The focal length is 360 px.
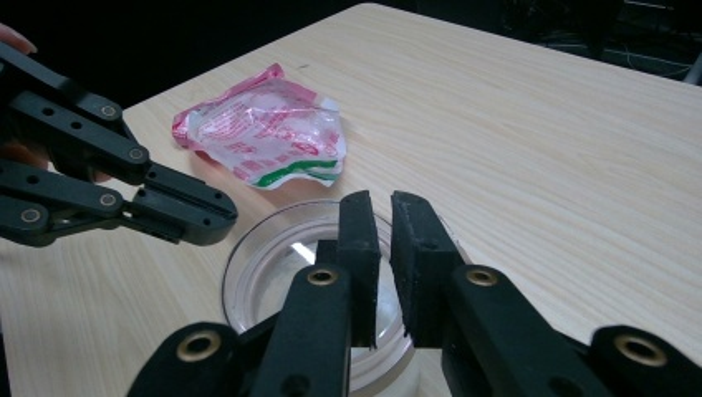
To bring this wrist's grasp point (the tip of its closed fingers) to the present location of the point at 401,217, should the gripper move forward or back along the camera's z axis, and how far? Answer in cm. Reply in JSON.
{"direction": "back", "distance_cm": 2.1}

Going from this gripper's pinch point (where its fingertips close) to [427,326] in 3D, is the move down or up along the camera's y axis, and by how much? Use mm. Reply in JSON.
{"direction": "down", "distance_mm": 20}

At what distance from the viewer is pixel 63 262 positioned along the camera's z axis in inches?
11.70

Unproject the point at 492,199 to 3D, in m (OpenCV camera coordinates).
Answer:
(0.115, 0.000, 0.288)

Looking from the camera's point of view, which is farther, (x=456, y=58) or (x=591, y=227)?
(x=456, y=58)

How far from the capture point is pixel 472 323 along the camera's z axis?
0.060 metres

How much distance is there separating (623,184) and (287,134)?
28.3 centimetres

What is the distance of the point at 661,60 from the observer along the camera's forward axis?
4.733 ft

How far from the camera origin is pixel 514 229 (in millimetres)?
266

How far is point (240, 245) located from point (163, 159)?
26.6 centimetres

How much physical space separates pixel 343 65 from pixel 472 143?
0.221 metres

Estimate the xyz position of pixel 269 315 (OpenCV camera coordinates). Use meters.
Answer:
(-0.035, 0.050, 0.155)

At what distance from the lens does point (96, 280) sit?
28.1 cm

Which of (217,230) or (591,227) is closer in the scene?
(217,230)

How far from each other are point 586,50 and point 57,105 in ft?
5.987

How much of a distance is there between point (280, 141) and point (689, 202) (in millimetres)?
323

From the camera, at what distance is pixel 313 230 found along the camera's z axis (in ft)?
0.555

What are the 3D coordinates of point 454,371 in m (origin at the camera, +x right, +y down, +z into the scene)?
(0.020, 0.033, 0.069)

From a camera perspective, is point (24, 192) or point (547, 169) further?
point (547, 169)

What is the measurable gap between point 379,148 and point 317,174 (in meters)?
0.084

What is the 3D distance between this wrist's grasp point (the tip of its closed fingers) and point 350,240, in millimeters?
33

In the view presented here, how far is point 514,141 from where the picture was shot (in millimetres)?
332

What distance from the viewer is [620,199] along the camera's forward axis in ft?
0.897

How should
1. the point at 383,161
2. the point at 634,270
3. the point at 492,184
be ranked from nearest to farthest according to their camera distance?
the point at 634,270
the point at 492,184
the point at 383,161

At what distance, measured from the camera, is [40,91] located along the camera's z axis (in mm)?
138

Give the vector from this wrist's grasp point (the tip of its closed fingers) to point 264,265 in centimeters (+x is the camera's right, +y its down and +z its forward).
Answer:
(-4.7, 2.1, 4.7)

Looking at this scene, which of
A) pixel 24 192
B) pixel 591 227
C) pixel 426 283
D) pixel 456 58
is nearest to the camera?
pixel 426 283
